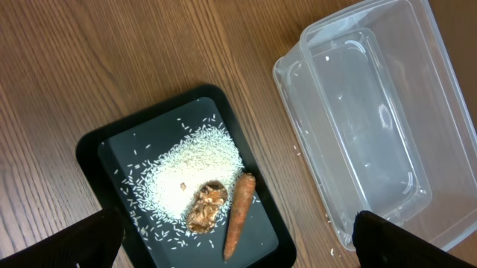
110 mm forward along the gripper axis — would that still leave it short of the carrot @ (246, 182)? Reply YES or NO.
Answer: YES.
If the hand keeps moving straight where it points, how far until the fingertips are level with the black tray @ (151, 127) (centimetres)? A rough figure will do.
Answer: Approximately 22 cm.
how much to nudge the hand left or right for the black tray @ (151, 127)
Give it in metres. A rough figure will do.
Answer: Probably 0.12 m to the left.
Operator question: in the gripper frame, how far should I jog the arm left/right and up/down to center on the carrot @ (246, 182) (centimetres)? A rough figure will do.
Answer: Shift 1 cm to the right and 13 cm down.
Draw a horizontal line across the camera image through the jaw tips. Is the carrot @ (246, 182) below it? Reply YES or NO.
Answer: NO.
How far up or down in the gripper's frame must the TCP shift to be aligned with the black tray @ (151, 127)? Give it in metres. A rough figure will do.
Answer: Move the gripper 0.06 m down.
